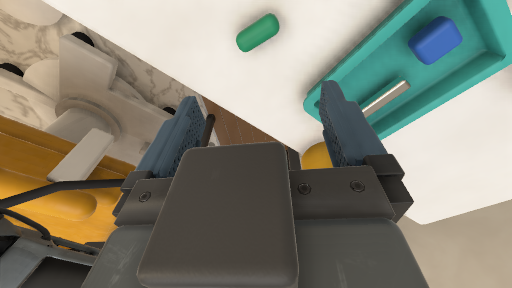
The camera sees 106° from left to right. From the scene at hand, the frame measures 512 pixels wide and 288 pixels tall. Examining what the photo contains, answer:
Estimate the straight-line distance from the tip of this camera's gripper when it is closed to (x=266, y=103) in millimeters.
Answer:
144

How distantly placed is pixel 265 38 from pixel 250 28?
0.02 meters

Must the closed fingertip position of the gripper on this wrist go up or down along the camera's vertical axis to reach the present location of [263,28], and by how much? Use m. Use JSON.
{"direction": "up", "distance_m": 0.090}

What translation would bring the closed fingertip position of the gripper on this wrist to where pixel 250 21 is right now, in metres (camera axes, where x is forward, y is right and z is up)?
(0.065, -0.008, 0.107)

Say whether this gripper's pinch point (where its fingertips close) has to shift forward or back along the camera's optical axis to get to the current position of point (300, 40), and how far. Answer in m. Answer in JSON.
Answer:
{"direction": "forward", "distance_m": 0.077}

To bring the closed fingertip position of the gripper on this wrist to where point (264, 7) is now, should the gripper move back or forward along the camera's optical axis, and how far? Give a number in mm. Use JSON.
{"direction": "forward", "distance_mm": 55}

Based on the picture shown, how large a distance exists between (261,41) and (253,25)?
0.02 metres

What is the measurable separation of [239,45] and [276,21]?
0.05 m

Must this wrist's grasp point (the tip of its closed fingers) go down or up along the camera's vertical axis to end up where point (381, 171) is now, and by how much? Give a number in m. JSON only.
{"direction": "down", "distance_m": 0.043}

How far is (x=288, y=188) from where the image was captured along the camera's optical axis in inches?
1.83

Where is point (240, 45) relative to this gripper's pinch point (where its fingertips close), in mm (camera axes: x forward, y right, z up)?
(63, -19, 79)

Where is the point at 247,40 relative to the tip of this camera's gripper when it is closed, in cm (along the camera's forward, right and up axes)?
(5.9, -1.1, 8.2)

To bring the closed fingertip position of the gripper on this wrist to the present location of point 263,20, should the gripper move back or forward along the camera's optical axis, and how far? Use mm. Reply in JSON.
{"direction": "forward", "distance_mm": 48}

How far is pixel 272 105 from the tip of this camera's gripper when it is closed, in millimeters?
147

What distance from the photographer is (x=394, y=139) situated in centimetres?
34.1

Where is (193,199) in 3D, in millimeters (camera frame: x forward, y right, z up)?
(46, -15, -13)

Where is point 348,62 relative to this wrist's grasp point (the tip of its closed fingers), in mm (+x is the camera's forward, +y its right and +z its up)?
(65, 103, 60)

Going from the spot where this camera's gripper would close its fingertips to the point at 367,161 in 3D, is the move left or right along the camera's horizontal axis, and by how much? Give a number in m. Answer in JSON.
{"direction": "right", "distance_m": 0.046}

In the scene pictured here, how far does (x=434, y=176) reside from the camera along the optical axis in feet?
1.35

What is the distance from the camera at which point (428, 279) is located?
1.69 metres
